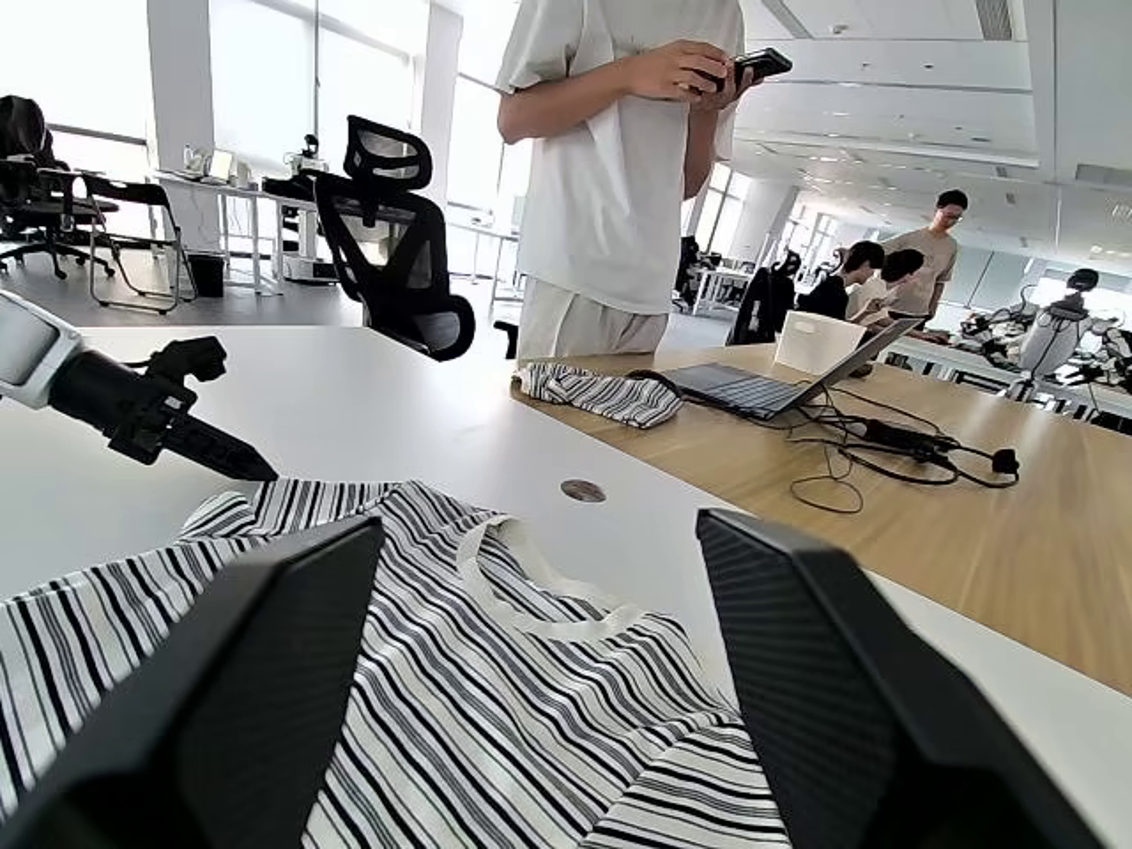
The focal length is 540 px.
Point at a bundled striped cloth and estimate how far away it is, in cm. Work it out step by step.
Location: (602, 395)
Opposite edges: (521, 383), (678, 408)
Apparent span = √((678 − 521)² + (408 − 383)²) = 159 px
Physical span ≈ 21.9 cm
Distance from the camera = focal length × physical span / apparent span = 540 × 21.9 / 159 = 74.4 cm
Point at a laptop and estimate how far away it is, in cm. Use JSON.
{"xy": [743, 388], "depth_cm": 91.0}
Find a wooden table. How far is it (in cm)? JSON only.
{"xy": [991, 533], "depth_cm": 56.7}
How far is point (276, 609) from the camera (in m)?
0.07
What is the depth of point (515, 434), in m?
0.58
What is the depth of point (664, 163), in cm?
93.2
